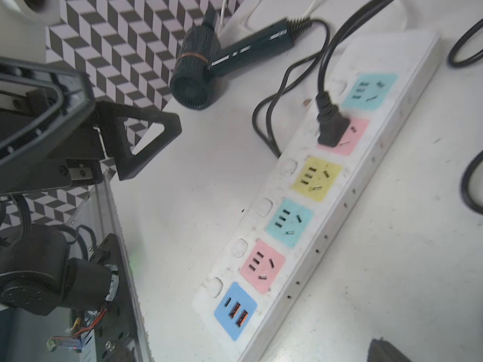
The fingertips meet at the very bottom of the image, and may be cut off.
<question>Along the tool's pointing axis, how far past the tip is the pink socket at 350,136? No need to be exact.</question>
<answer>Roughly 6 inches.</answer>
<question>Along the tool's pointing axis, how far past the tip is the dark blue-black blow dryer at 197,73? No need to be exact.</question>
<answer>Roughly 14 inches.</answer>
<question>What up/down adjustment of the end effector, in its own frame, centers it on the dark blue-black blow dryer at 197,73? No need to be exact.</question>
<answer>Up by 4 inches.</answer>
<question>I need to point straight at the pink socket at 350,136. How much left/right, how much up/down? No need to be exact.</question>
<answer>Right by 4 inches, up by 2 inches.</answer>
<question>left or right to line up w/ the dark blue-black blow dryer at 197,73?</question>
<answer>Left.</answer>
